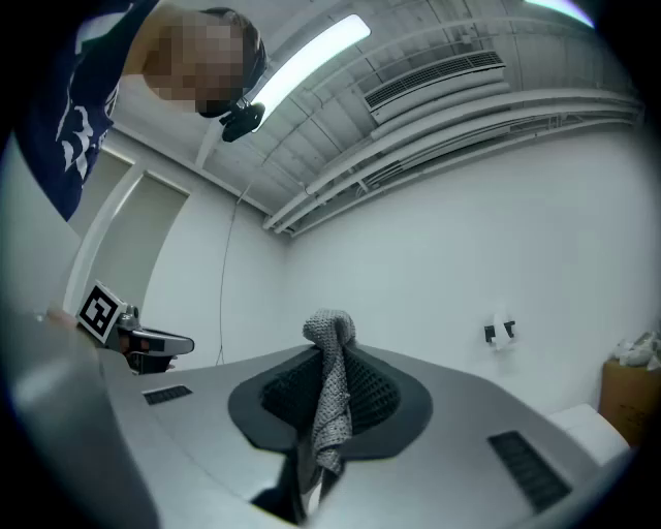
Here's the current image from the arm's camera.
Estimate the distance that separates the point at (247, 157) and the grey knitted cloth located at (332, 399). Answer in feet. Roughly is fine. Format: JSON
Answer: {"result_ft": 9}
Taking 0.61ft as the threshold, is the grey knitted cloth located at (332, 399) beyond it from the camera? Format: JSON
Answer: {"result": false}
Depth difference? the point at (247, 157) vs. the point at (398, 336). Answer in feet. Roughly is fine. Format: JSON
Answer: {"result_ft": 2}
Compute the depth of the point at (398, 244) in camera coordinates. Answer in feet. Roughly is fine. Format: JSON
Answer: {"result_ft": 5}
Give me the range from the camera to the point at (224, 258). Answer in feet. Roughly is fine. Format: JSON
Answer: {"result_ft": 6}
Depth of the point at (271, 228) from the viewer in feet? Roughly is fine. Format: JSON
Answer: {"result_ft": 9}
